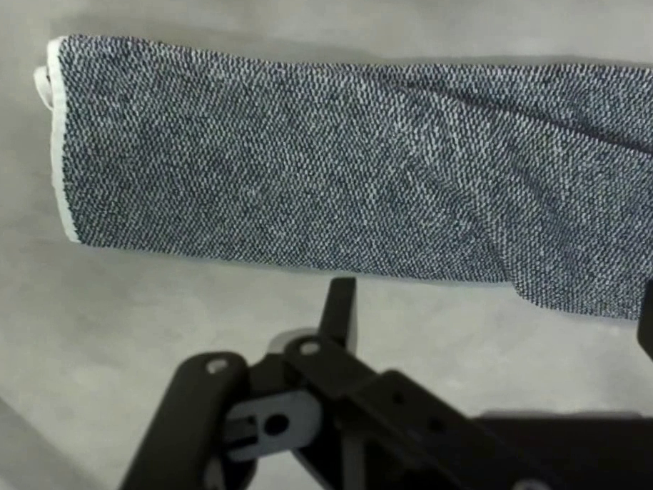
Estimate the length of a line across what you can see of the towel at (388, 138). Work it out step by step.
Physical size ≈ 13.5 cm
Edges: (379, 274), (394, 65)
Apparent size = √((394 - 379)² + (274 - 65)²) = 210 px
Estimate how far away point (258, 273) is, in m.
0.391
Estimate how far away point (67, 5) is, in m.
0.316
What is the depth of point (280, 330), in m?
0.410
